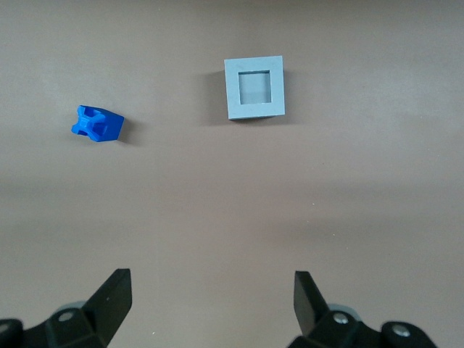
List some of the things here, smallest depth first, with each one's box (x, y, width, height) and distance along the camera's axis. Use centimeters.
- blue plastic block: [72, 105, 52, 37], 44.4 cm
- blue plastic block: [224, 56, 61, 64], 44.9 cm

